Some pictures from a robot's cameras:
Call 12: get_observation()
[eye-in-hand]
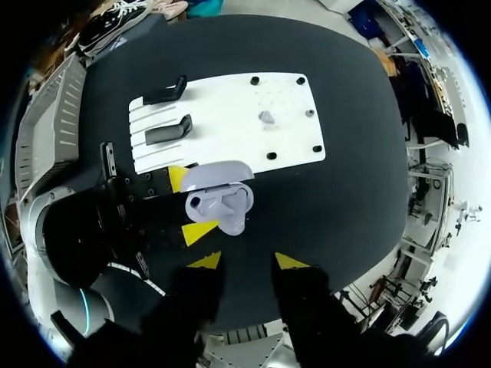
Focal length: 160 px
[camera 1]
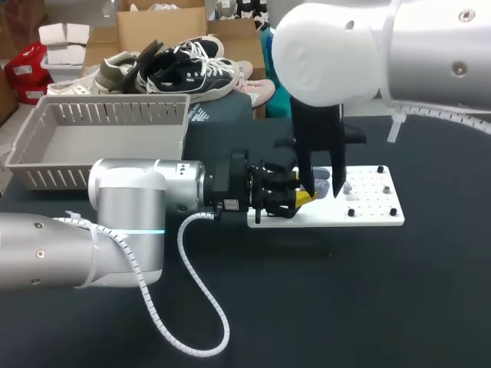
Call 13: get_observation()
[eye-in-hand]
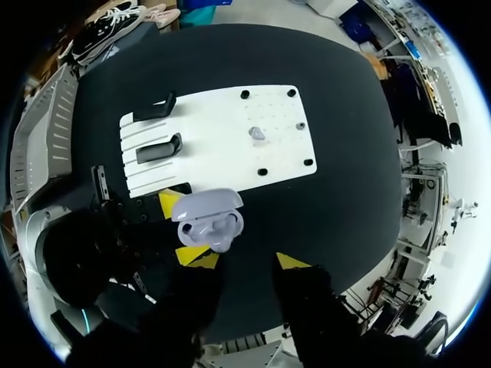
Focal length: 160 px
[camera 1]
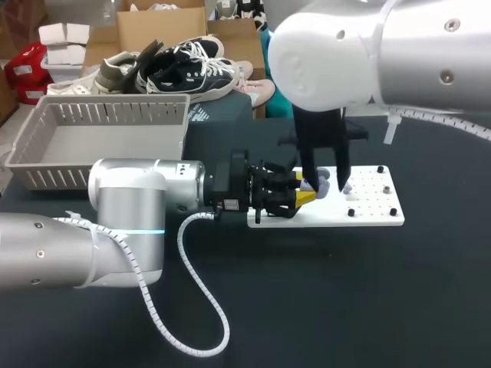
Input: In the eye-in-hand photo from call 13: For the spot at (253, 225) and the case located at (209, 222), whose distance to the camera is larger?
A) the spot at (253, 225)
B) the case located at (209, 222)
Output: A
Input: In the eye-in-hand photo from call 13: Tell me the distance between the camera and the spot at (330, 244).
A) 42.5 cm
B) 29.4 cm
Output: B
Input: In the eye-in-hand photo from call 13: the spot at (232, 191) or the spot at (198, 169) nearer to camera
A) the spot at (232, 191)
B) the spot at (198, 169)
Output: A
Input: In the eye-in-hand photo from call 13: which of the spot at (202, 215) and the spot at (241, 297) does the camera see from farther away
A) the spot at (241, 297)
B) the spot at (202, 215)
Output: A
